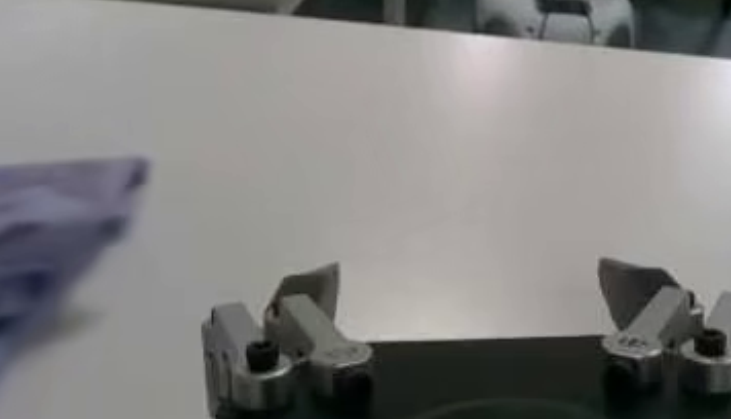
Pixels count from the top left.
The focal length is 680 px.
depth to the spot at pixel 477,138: 473 mm
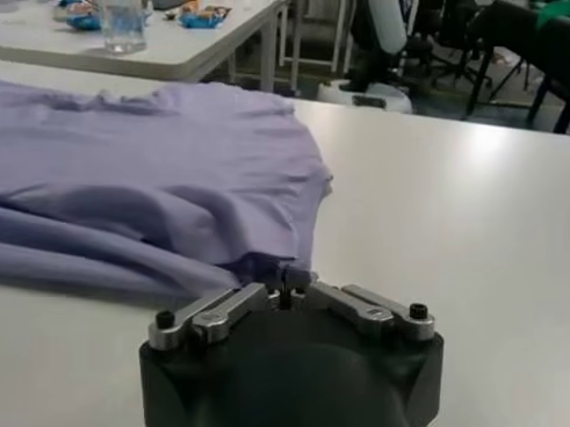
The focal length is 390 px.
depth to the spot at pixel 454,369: 200 mm
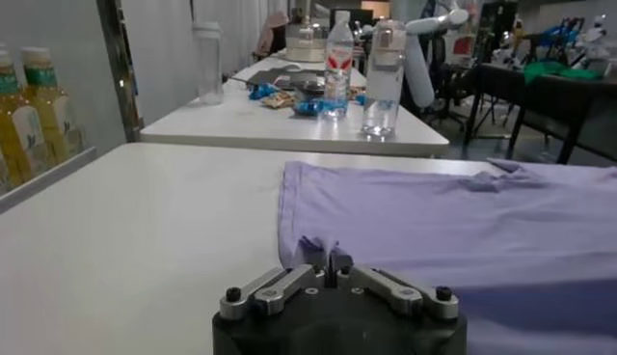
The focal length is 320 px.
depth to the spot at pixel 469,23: 4493 mm
